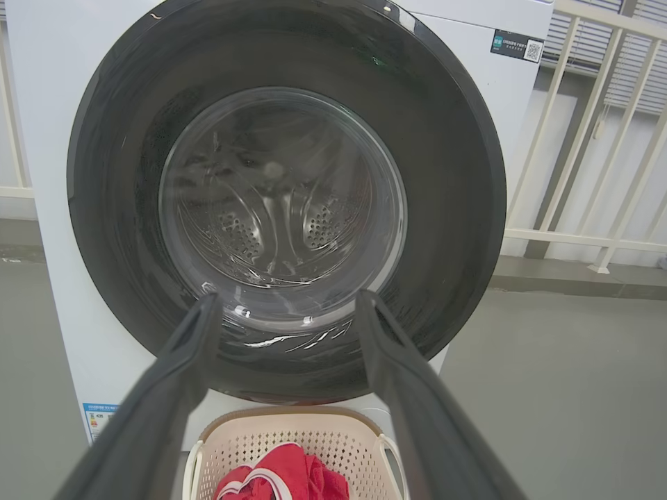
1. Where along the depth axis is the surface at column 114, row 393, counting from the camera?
around 49.7 cm
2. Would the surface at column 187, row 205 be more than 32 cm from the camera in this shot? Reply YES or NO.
YES
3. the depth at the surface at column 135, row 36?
around 31.7 cm
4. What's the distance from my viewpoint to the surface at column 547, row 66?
around 139.6 cm
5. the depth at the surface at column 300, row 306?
around 51.0 cm
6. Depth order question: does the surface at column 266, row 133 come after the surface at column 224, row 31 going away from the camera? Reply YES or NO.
YES
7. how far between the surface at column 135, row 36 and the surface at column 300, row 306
around 38.3 cm
